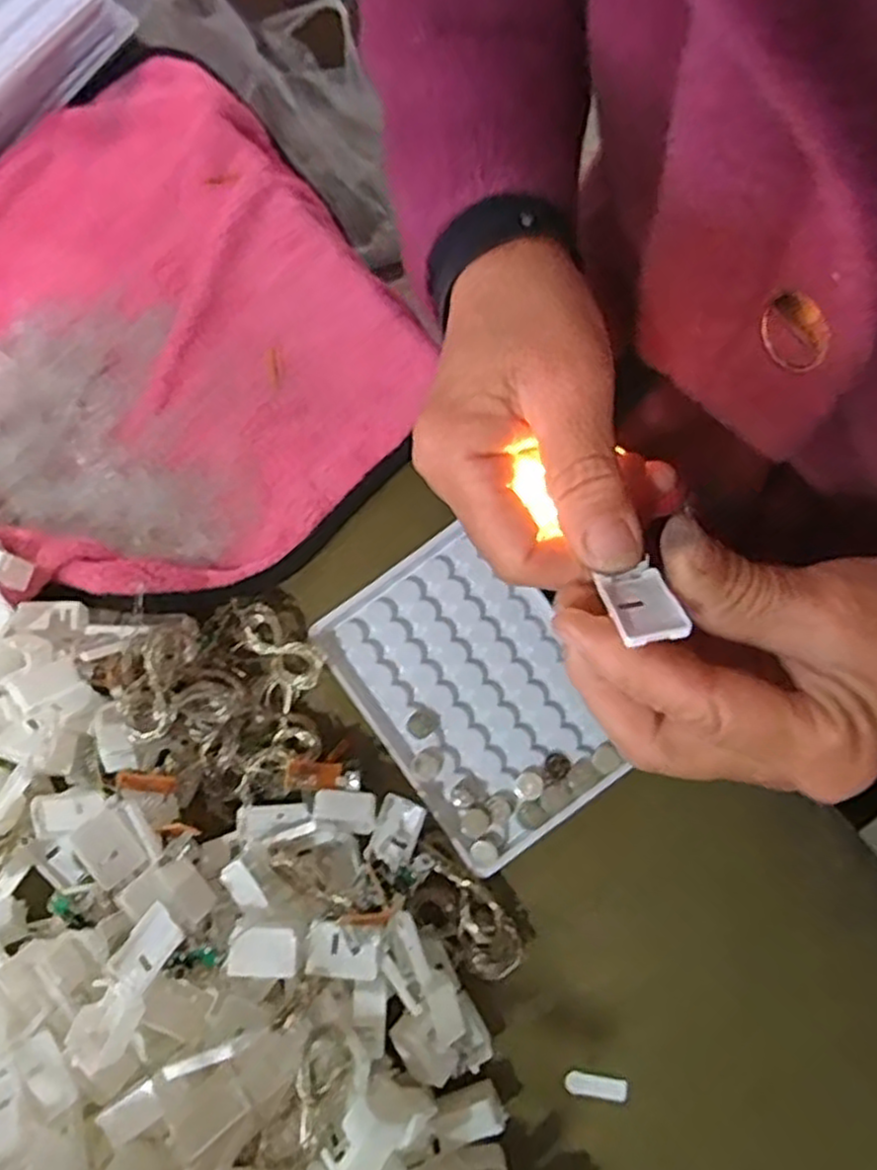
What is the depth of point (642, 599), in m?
0.225
